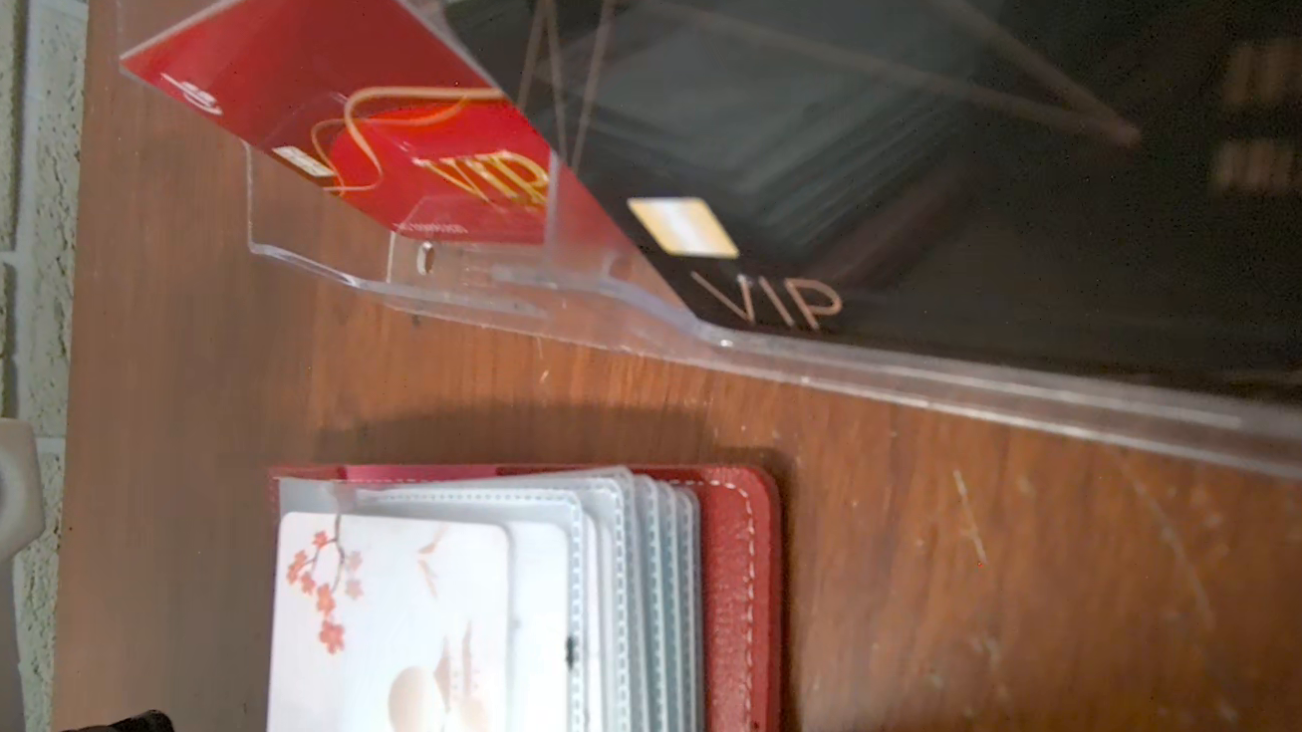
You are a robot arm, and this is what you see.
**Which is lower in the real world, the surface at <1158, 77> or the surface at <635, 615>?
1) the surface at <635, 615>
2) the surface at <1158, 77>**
1

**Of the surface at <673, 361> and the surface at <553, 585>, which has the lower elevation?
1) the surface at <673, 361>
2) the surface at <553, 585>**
1

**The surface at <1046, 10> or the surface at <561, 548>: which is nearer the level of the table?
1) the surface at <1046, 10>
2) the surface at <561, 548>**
2

